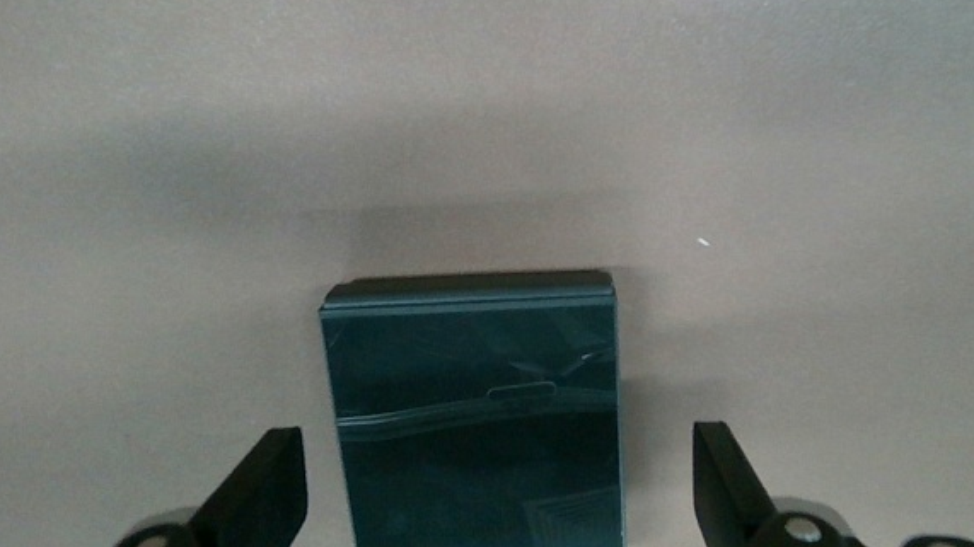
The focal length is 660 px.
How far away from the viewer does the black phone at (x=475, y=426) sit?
6.4 inches

